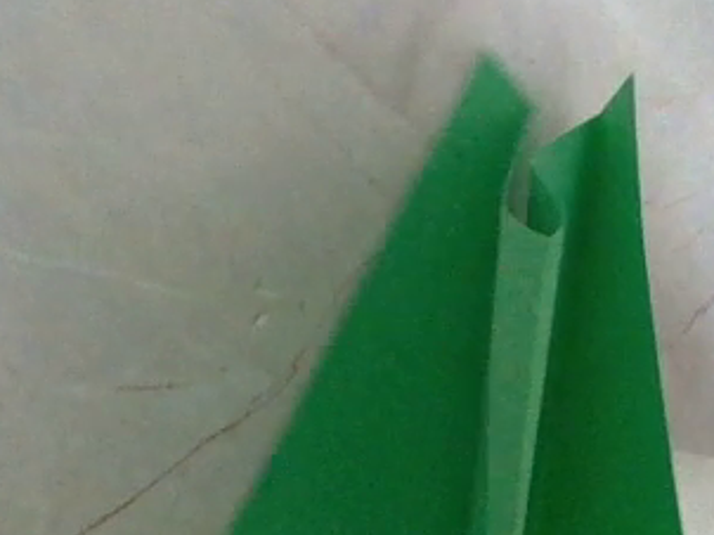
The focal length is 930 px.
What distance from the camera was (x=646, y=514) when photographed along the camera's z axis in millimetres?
122

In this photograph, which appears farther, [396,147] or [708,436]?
[708,436]

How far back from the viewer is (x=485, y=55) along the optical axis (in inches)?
5.26

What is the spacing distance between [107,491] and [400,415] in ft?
0.13

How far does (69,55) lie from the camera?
0.321 ft

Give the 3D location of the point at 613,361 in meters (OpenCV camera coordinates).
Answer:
(0.037, 0.013, 0.130)

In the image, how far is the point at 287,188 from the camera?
0.372 feet

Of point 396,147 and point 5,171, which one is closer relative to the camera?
point 5,171

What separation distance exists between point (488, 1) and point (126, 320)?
0.07m

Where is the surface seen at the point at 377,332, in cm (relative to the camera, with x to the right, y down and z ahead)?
(0.3, 0.9, 12.2)

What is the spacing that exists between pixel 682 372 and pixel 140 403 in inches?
4.22

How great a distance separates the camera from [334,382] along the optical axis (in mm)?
118

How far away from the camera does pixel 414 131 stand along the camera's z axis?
0.412 ft

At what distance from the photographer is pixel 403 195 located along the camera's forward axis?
12.5 cm

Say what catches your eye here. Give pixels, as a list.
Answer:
- plane (521, 460)

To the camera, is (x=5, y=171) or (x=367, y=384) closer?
(x=5, y=171)

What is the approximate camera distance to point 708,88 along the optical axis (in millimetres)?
171

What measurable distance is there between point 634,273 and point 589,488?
3.2 cm
